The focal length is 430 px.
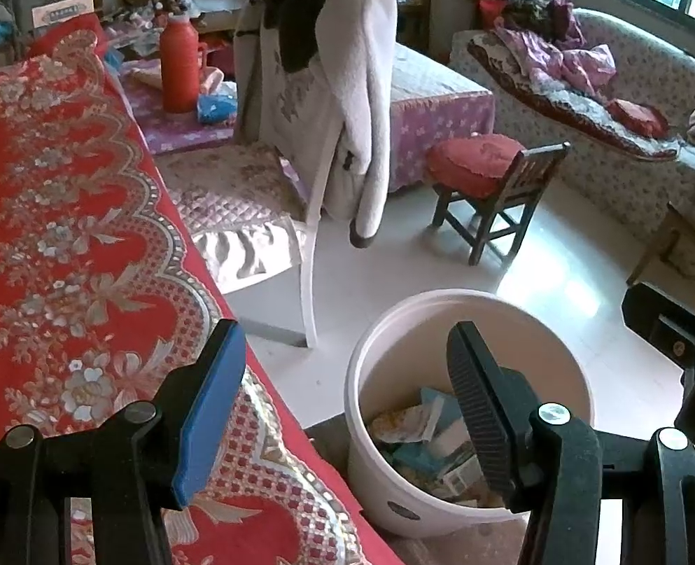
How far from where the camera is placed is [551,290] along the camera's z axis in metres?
1.535

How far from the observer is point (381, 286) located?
56.82 inches

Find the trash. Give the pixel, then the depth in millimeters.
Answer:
(422, 428), 531 millimeters

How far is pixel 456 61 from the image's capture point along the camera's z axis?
94.10 inches

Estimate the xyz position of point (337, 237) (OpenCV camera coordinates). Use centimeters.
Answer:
(-3.6, -16.3, 157.4)

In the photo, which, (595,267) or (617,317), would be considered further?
(595,267)

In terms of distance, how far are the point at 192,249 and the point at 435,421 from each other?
358 millimetres

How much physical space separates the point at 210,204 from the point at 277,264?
0.203 meters

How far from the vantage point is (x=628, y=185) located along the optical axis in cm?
176.0

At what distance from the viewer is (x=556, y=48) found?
6.784ft

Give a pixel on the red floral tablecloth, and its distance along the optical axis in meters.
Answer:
(2, 260), 0.367 meters

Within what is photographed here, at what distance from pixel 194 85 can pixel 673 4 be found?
10.292ft

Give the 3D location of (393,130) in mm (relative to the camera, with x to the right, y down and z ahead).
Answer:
(175, -566, 1544)

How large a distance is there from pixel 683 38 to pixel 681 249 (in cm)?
158.8

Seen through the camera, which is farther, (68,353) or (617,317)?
(617,317)

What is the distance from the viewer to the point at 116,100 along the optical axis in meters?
0.641

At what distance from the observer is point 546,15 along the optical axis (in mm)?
2034

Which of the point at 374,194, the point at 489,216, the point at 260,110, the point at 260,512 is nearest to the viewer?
the point at 260,512

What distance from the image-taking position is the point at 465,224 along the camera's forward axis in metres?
1.662
